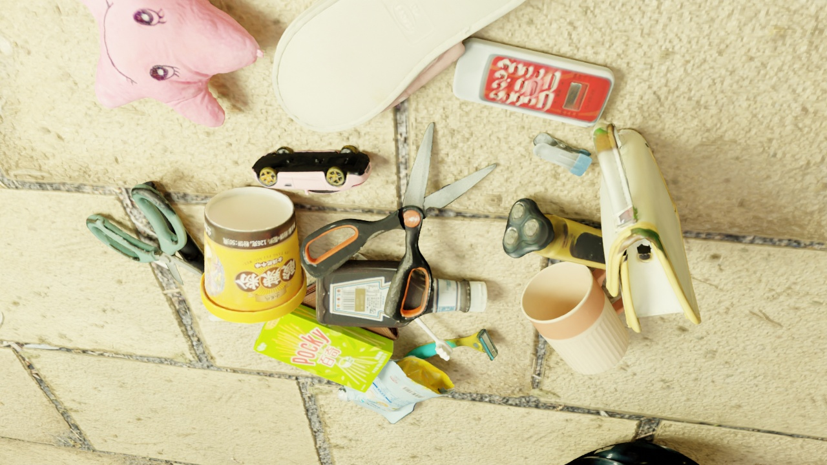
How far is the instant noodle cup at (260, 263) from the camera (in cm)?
65.5
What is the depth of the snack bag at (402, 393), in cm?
83.3
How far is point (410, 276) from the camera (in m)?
0.61
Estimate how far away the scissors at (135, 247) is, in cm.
69.6
